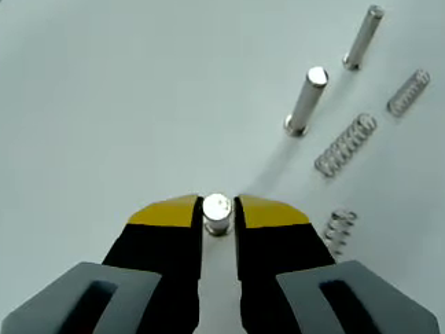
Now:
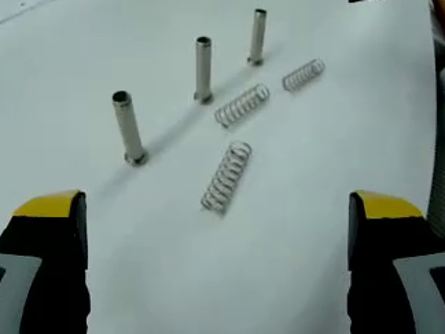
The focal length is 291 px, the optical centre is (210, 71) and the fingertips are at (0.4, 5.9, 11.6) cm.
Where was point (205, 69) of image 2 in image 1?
[306, 104]
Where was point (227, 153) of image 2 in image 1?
[335, 218]
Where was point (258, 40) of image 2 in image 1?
[363, 44]
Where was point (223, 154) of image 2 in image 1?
[330, 217]
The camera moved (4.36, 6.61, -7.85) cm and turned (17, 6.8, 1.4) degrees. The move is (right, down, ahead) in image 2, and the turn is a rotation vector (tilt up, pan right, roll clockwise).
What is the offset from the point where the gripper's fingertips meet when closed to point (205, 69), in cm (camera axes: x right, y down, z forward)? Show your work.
Same point in image 1: (306, 104)
Lens distortion: small
Without the rotation = (306, 104) rotated by (-17, -6.8, -1.4) degrees = (277, 193)
Disparity in y = 193 - 69 = 124 px
Pixels from centre = 193 - 71 = 122 px
Depth = (focal length * move down - pixels from centre * move ahead) / disparity = (291 * 6.61 - 122 * (-7.85)) / 124 = (1923.51 - (-957.7)) / 124 = 2881.21 / 124 = 23.2 cm
Right of the camera = (x - centre x) * depth / focal length = (205 - 210) * 23.2 / 291 = -0.4 cm
Down from the camera = (y - centre y) * depth / focal length = (69 - 71) * 23.2 / 291 = -0.2 cm
From the fingertips = (right, down, depth) - fingertips = (-0.4, -0.2, 23.2) - (0.4, 5.9, 11.6) = (-0.8, -6.1, 11.6) cm
If I closed now, would that point be between the fingertips? no
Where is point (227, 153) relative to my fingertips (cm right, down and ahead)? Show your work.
Same point in image 1: (335, 218)
Lens distortion: too large to triangulate
Estimated depth ~ 20.5 cm
Right of the camera = (x - centre x) * depth / focal length = (227 - 210) * 20.5 / 291 = 1.2 cm
Down from the camera = (y - centre y) * depth / focal length = (153 - 71) * 20.5 / 291 = 5.8 cm
From the fingertips = (right, down, depth) - fingertips = (1.2, 5.8, 20.5) - (0.4, 5.9, 11.6) = (0.8, -0.1, 8.9) cm
If I closed now, would that point be between the fingertips? no
